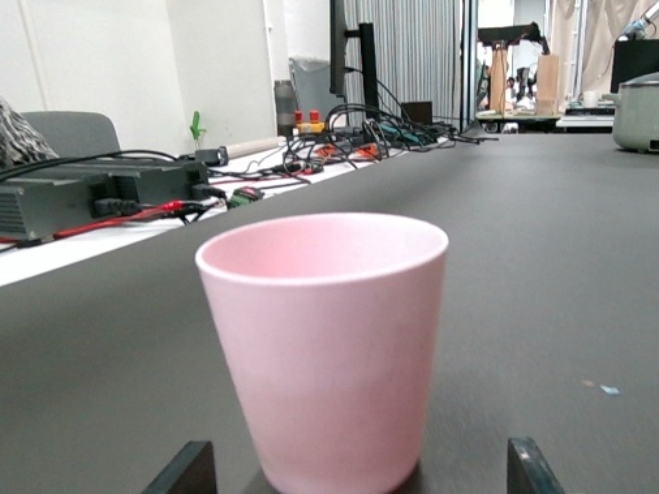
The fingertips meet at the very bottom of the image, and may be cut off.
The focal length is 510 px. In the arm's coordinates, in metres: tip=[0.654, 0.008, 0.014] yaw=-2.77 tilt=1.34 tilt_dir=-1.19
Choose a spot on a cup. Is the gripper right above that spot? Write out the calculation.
Cup: pixel (323, 300)
Going straight down, the gripper lands at: (366, 493)
Gap right in the picture ~ -0.004 m
Gap up in the picture ~ -0.019 m, ignoring height (the point only appears above the landing spot because of the viewpoint)
Picture right, in the arm's axes = (cos(yaw), sin(yaw)) = (cos(-2.77), sin(-2.77)) = (-0.932, -0.363)
Picture up, in the arm's axes = (-sin(yaw), cos(yaw)) = (0.363, -0.932)
Move = gap right * picture right + gap up * picture up = -0.004 * (-0.932, -0.363) + (-0.019) * (0.363, -0.932) = (-0.003, 0.019) m
New position = tip + move = (0.654, 0.008) + (-0.003, 0.019) = (0.651, 0.027) m
Length of the move = sqrt((-0.003)**2 + 0.019**2) = 0.019 m
Lined up (within 0.02 m)? 0.019 < 0.02, so yes
